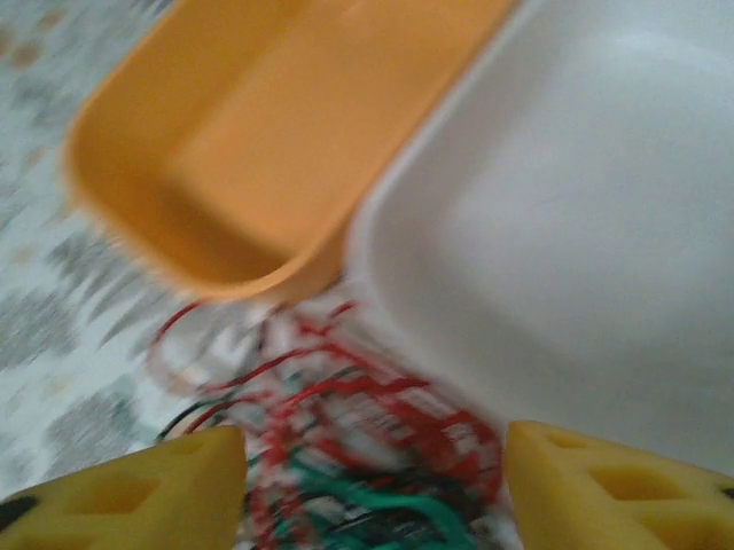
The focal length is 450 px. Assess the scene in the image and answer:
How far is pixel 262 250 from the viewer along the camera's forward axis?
0.854ft

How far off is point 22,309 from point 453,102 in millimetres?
288

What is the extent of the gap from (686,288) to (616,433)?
0.254 feet

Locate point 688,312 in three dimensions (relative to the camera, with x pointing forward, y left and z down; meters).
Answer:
(0.208, -0.150, 0.018)

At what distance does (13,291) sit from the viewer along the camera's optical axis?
0.287 m

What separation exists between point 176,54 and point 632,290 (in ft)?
0.930

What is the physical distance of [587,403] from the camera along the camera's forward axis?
0.206 m

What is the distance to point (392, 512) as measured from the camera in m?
0.201

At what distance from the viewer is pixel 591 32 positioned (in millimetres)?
262

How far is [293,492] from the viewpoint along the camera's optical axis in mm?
213

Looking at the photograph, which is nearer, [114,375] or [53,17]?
[114,375]

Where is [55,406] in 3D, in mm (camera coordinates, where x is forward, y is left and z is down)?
(256, 182, 76)

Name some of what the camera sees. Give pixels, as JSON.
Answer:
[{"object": "blurred cables", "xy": [354, 460]}]

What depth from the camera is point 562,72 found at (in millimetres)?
259

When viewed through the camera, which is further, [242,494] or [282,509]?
[282,509]

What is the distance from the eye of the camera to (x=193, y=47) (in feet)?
0.886

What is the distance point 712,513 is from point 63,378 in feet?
0.998

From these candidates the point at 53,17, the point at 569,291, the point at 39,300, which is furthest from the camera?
the point at 53,17
